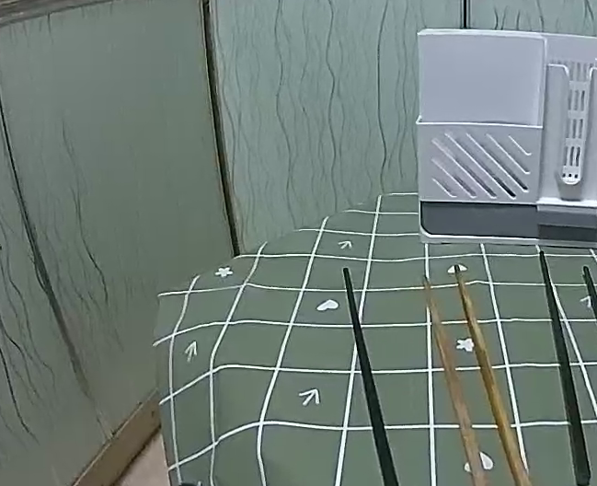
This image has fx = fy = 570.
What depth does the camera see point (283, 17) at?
approximately 90.0 cm
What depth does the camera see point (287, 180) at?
approximately 103.0 cm
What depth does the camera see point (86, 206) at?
approximately 81.0 cm
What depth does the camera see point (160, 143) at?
approximately 93.4 cm
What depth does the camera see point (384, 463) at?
approximately 27.2 cm
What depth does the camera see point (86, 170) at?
approximately 80.0 cm
